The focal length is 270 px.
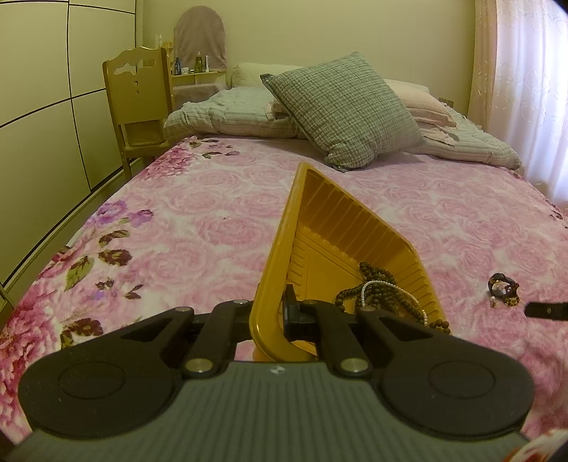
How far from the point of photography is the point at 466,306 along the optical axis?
0.982 ft

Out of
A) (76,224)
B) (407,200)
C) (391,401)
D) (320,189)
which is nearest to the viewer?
(391,401)

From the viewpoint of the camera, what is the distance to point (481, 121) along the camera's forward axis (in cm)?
162.8

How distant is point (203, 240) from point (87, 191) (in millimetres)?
1500

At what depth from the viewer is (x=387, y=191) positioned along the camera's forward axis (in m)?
0.61

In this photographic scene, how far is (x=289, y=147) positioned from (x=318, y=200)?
1.852 ft

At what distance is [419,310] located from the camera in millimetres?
258

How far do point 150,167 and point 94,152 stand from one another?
3.819 feet

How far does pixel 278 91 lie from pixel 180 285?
26.45 inches

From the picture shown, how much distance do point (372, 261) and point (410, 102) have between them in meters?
0.82

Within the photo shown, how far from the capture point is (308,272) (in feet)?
0.91

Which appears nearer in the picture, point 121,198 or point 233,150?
point 121,198

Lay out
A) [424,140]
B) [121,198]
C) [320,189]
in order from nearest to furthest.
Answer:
[320,189], [121,198], [424,140]

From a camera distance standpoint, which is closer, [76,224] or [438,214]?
[438,214]

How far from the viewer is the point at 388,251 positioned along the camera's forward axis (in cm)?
35.8

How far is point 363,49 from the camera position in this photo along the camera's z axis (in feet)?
5.56

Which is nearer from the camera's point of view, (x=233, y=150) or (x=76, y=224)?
(x=233, y=150)

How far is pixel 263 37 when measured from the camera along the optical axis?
1.68m

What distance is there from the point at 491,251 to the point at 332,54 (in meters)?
1.92

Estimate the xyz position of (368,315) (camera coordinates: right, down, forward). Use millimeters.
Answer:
(33, 32, 87)

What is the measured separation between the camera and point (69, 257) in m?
0.35

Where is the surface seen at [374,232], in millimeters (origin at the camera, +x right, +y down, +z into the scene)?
(135, 10, 351)

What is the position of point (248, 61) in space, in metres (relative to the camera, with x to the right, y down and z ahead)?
(-0.226, -1.276, 1.791)
